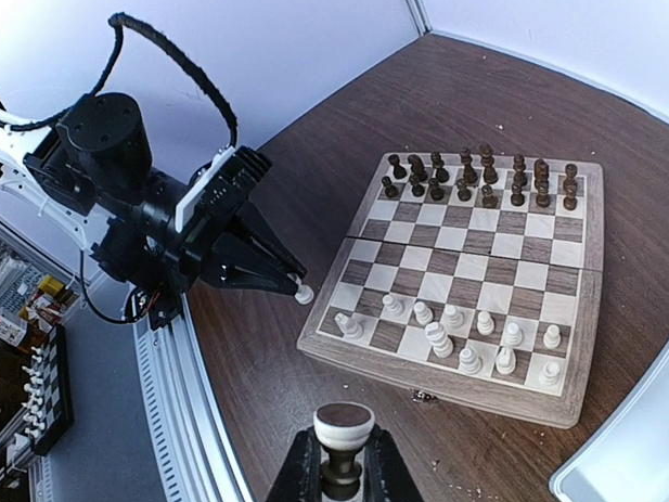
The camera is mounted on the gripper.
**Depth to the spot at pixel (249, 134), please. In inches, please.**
Close to 28.9 inches.

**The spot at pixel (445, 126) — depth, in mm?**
It's roughly 512 millimeters from the lens.

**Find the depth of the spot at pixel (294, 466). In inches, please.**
2.8 inches.

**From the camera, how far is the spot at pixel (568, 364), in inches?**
10.1 inches, roughly.

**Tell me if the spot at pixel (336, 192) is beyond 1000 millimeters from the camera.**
no

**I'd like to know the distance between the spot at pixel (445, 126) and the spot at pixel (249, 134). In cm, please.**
About 41.3 centimeters, straight-line.

